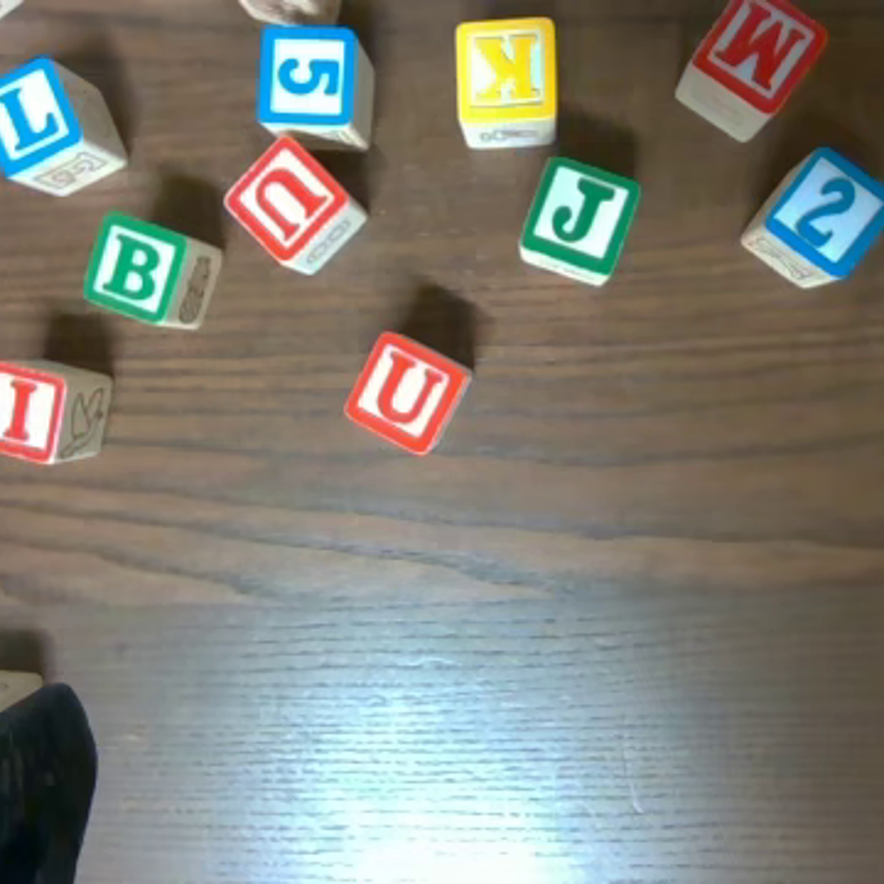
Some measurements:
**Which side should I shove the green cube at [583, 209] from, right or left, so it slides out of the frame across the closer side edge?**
Left

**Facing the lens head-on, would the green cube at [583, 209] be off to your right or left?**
Left

